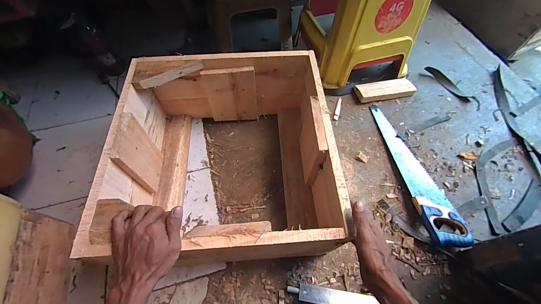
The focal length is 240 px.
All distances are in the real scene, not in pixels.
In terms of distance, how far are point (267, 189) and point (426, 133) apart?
0.556 meters

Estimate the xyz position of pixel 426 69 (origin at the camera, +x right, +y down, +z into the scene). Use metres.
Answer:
(0.593, -0.312, 0.921)

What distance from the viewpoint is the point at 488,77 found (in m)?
0.904

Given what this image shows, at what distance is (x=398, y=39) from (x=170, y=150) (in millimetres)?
804

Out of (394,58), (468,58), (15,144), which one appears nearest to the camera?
(15,144)

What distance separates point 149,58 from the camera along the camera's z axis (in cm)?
63.4

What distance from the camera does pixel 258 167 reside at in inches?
29.68

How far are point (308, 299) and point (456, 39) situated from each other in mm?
1164

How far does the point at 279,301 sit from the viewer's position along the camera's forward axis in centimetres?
57.7

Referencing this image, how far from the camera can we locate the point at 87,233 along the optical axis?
1.355ft

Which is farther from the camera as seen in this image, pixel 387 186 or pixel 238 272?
pixel 387 186

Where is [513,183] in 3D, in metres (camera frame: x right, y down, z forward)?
(0.704, 0.091, 0.704)

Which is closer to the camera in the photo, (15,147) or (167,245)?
(167,245)

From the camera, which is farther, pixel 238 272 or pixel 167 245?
pixel 238 272

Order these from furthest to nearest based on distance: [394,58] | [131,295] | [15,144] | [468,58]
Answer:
[468,58]
[394,58]
[15,144]
[131,295]

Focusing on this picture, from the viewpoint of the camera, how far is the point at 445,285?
586 mm

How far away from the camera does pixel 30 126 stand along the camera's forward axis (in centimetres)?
79.1

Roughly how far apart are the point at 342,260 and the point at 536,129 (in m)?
0.777

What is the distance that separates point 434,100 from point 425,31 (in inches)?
15.40

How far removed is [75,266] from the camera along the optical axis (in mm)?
610

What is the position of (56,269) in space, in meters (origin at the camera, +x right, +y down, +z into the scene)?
(-0.488, 0.268, 0.553)

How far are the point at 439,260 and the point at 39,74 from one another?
1.409 metres

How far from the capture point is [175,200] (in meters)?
0.669
